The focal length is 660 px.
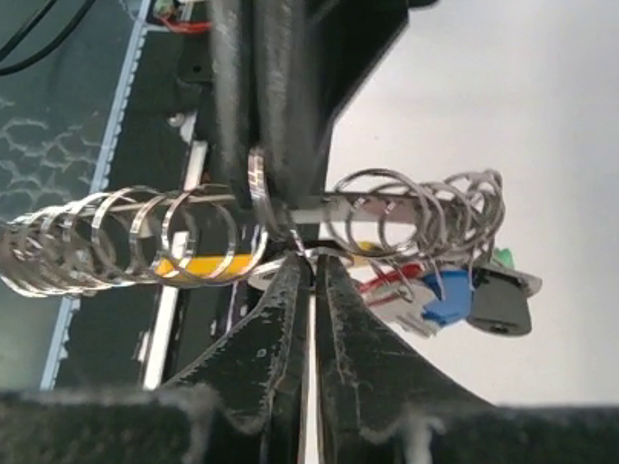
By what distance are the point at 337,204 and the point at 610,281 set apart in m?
0.314

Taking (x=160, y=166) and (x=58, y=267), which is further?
(x=160, y=166)

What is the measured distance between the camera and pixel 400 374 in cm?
8.3

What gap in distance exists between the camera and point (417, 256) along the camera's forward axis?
0.158 metres

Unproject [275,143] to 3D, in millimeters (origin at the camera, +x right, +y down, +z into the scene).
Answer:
(-7, -17, 126)

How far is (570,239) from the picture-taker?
1.352 ft

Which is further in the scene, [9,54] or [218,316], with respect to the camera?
[9,54]

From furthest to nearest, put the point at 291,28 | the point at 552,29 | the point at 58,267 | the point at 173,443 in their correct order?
1. the point at 552,29
2. the point at 58,267
3. the point at 291,28
4. the point at 173,443

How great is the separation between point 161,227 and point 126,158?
0.339m

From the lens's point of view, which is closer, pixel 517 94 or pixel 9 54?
pixel 517 94

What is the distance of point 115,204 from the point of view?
0.166 metres

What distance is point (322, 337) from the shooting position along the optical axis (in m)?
0.099

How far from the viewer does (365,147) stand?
45.6 centimetres

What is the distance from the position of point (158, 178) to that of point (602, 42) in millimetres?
328

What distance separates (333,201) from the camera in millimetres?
143

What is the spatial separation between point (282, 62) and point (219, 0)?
1.8 centimetres

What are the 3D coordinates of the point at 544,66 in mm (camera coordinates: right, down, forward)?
(165, -116, 452)

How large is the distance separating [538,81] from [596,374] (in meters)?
0.198

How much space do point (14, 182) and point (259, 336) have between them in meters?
0.448

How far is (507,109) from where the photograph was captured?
0.447 metres

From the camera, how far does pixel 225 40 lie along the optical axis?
0.416 ft

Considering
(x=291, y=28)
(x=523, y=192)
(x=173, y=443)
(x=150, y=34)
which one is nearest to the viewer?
(x=173, y=443)

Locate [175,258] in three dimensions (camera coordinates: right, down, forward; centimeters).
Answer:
(-3.2, 0.6, 15.9)
